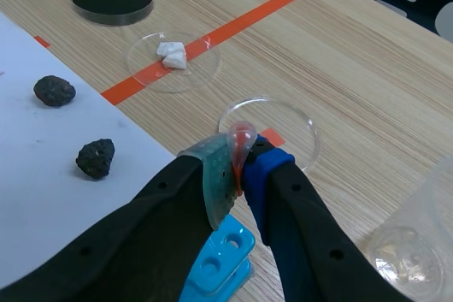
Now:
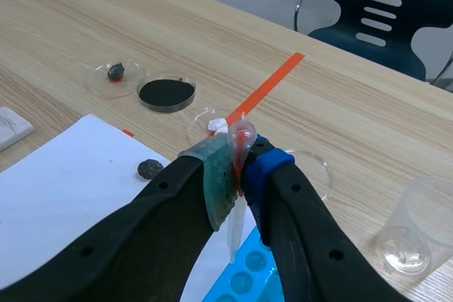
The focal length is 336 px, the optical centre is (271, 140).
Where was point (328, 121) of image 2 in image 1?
[326, 71]
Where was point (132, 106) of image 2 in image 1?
[59, 9]
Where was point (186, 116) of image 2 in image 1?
[132, 34]
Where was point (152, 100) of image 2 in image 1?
[90, 6]
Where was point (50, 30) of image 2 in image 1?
out of view
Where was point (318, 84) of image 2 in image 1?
[321, 25]
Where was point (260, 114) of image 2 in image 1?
[235, 47]
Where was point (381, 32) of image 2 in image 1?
[404, 2]
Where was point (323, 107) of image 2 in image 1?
[322, 53]
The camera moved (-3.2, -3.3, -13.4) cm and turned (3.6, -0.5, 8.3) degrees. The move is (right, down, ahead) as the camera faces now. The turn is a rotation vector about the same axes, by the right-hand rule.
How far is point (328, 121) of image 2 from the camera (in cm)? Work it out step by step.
Match in image 1: (326, 71)
Lens distortion: small
Corrected for the turn = (326, 71) rotated by (-3.6, 0.5, -8.3) degrees = (319, 85)
Shift in y = 85 − 121 = -36 px
Pixels from centre = 85 − 140 = -55 px
Depth = (focal length × move down − pixels from centre × move ahead) / shift = (336 × (-3.3) − (-55) × (-13.4)) / (-36) = (-1108.8 − 737) / (-36) = -1845.8 / (-36) = 51.3 cm
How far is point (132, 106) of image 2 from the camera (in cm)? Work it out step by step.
Match in image 1: (59, 9)
Lens distortion: small
Corrected for the turn = (59, 9) rotated by (-3.6, 0.5, -8.3) degrees = (52, 64)
Shift in x = 52 − 132 = -80 px
Pixels from centre = 52 − 271 = -219 px
Depth = (focal length × move right − pixels from centre × move ahead) / shift = (336 × (-3.2) − (-219) × (-13.4)) / (-80) = (-1075.2 − 2934.6) / (-80) = -4009.8 / (-80) = 50.1 cm
